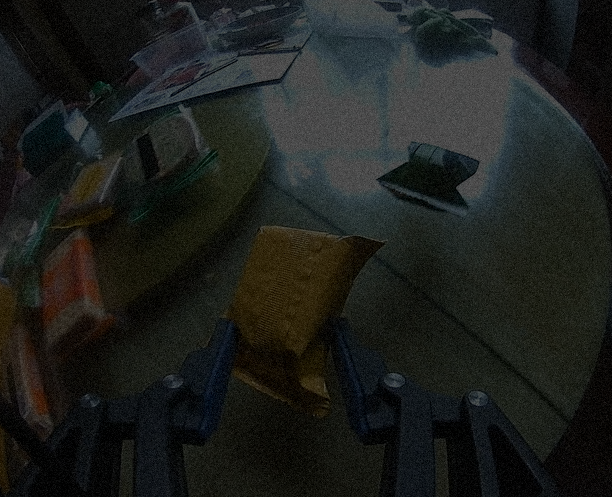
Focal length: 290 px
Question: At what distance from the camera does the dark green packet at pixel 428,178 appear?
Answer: roughly 5.0 in

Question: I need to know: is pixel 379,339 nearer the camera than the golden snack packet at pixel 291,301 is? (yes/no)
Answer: no

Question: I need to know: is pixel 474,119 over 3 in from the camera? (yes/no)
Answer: yes

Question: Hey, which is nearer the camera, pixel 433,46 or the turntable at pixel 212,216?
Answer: the turntable at pixel 212,216

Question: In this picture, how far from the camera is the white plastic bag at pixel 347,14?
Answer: roughly 10.4 in

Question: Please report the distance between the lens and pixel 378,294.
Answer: roughly 6.2 in

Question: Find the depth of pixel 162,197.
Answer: roughly 7.8 in

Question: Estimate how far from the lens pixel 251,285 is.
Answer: roughly 4.5 in

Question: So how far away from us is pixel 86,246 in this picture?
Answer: roughly 7.3 in

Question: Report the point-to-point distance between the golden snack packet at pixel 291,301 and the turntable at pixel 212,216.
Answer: roughly 4.6 in

